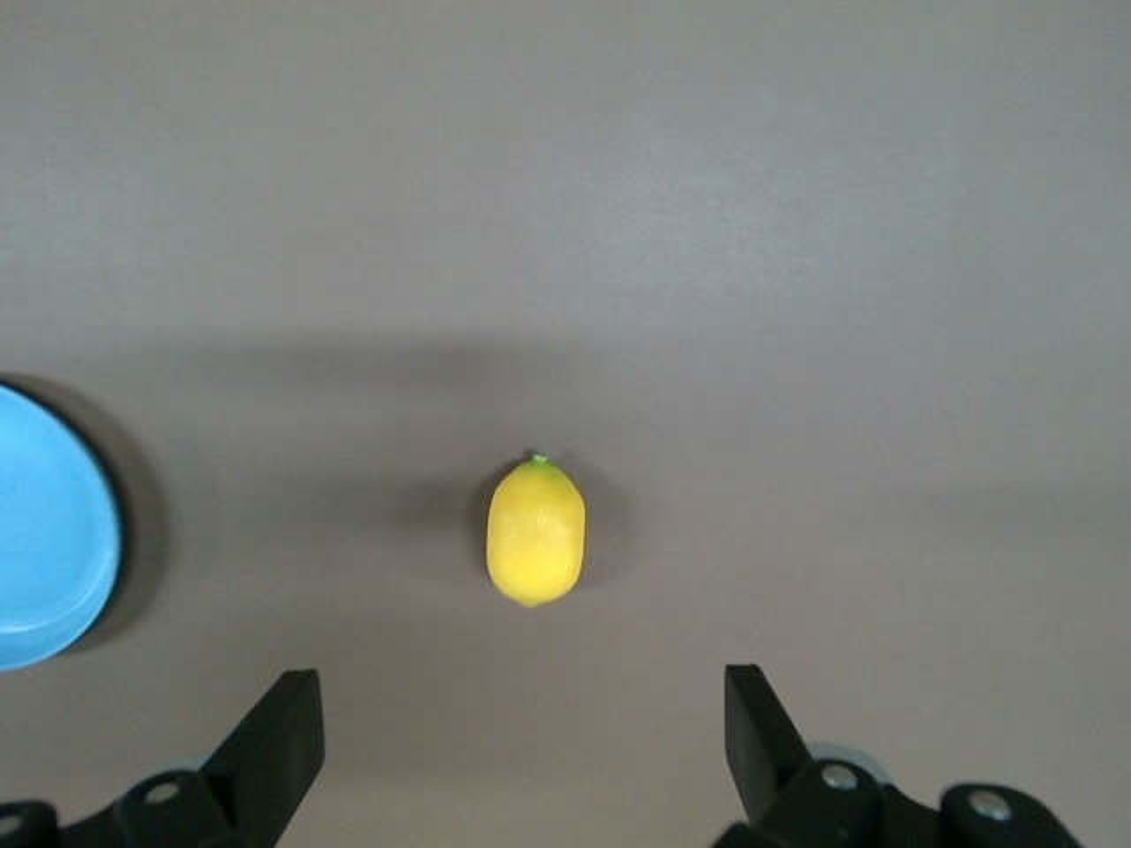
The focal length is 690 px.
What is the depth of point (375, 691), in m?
0.475
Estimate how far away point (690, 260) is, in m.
0.411
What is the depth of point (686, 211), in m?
0.405
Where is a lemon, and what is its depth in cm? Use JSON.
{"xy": [536, 520], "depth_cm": 39.5}
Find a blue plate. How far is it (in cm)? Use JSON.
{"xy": [60, 520], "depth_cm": 44.7}
